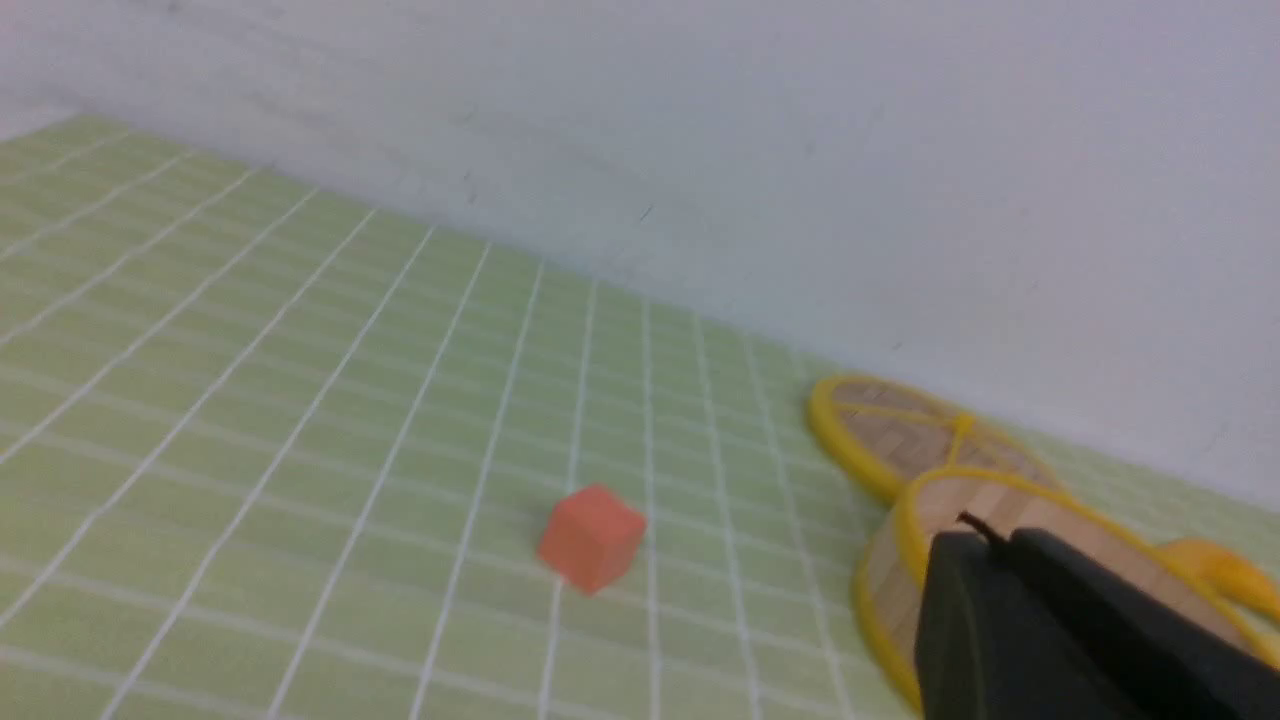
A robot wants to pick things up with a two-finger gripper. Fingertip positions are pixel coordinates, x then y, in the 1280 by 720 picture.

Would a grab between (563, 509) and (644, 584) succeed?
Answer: Yes

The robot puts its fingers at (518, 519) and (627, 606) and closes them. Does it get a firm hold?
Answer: Yes

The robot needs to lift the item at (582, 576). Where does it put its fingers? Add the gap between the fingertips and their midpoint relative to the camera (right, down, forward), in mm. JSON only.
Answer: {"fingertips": [[545, 519], [627, 589]], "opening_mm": 57, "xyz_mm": [-30, 90, 447]}

